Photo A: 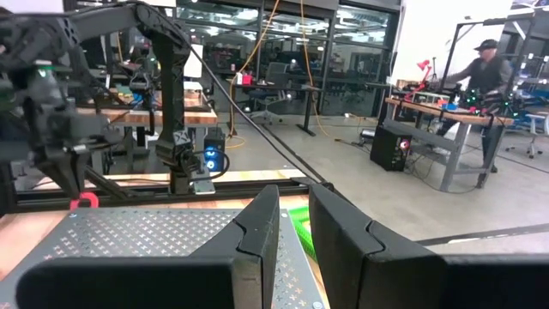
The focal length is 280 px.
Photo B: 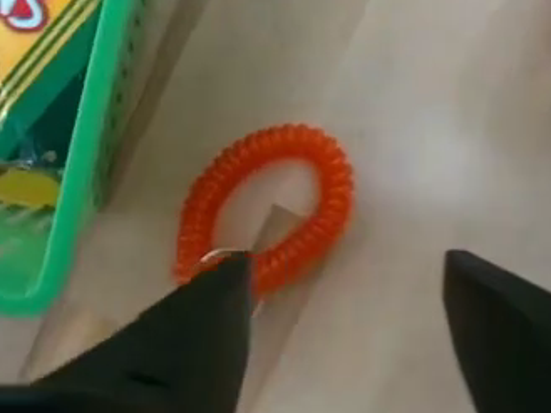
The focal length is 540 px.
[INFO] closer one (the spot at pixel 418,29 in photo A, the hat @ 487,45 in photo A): the hat @ 487,45 in photo A
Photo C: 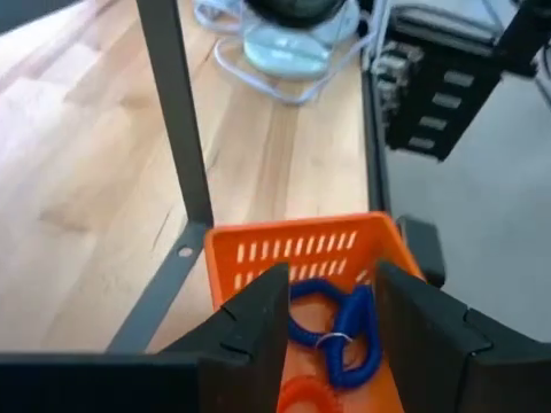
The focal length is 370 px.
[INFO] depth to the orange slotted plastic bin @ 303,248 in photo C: 0.22 m
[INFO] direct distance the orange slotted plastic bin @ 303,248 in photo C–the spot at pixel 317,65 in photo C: 0.28 m
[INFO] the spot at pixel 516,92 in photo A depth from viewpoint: 3.02 m
